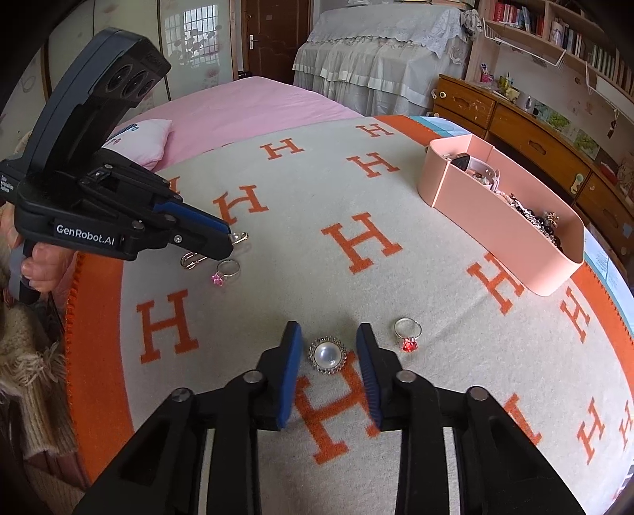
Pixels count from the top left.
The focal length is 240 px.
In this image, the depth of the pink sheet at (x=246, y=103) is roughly 0.835m.
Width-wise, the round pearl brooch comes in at 0.020m.
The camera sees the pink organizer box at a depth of 0.157m.
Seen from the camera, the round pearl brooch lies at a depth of 0.120m.
